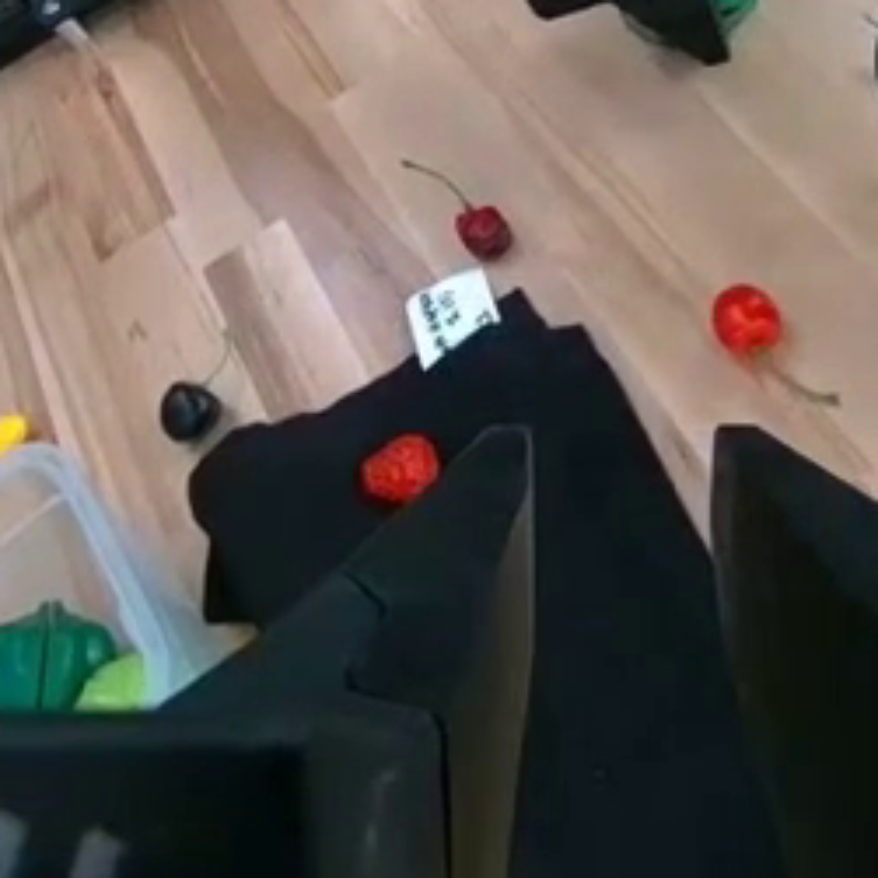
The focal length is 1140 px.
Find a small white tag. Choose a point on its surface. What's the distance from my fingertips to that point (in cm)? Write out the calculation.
Where the fingertips would meet: at (641, 470), depth ≈ 10.9 cm
Small white tag: at (449, 309), depth ≈ 45.9 cm
Ahead = object depth - fingertip depth = 45.9 - 10.9 = 35.0 cm
Right of the fingertips ≈ -4.4 cm
Down from the fingertips ≈ -0.5 cm
Total distance = sqrt(ahead^2 + right^2 + down^2) = sqrt(35.0^2 + (-4.4)^2 + (-0.5)^2) = 35.3 cm
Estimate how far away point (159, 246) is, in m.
0.532
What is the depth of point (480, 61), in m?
0.534
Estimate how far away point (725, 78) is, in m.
0.484
